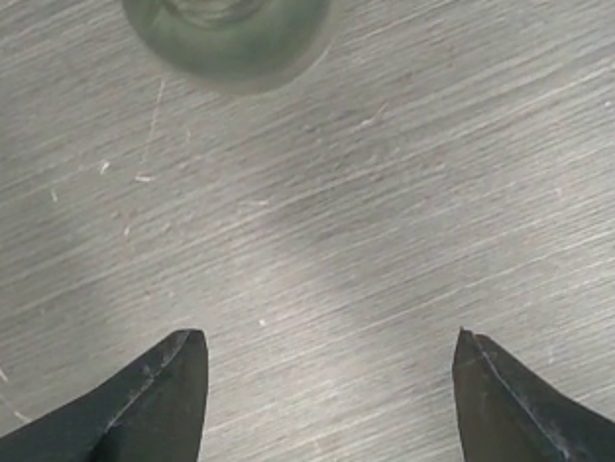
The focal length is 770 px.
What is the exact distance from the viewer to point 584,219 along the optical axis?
33.4 cm

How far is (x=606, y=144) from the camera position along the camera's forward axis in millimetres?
329

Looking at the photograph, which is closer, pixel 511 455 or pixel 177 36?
pixel 511 455

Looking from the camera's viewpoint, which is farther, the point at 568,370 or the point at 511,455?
the point at 568,370

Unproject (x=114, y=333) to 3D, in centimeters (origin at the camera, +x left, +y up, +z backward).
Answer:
(8.6, -4.6, -34.7)

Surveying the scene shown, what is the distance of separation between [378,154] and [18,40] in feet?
0.520

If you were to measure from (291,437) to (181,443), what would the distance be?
0.765 feet

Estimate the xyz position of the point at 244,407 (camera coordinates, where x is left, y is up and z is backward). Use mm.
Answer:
(28, -81, -351)

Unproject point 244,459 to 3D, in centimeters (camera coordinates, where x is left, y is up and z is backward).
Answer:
(2.9, -10.5, -35.5)

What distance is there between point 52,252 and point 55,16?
10.0 cm

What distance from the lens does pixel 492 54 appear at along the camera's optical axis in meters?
0.325

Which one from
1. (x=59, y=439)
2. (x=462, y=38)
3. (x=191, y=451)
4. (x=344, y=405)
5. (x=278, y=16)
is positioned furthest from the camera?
(x=344, y=405)

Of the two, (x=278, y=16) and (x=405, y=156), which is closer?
(x=278, y=16)

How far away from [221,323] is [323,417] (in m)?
0.064

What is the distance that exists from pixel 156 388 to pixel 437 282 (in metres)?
0.242

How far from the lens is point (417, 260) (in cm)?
33.9

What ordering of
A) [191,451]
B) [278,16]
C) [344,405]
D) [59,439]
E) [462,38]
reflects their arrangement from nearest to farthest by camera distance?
[59,439], [191,451], [278,16], [462,38], [344,405]

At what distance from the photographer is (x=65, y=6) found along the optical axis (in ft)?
1.074

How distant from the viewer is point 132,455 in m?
0.098

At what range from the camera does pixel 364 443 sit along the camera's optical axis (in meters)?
0.352

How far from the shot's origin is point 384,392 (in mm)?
348

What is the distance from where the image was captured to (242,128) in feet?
1.091
